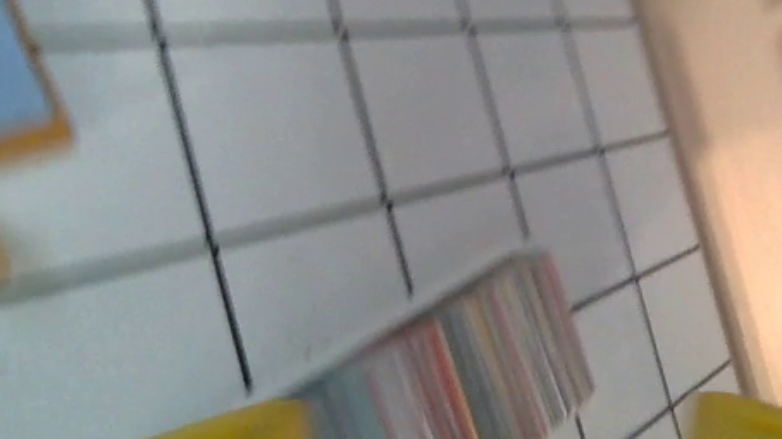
[request] Robot: what's my move to the credit cards at (443,431) in my own frame, on all axes in cm?
[reply] left: 2, down: 16 and forward: 15
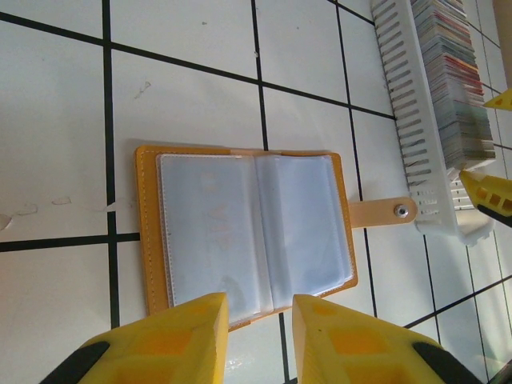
[request] Robot: what's my move to the tray at (408,119) in my own frame, on all axes in cm?
[reply] right: 15, up: 0 and forward: 24
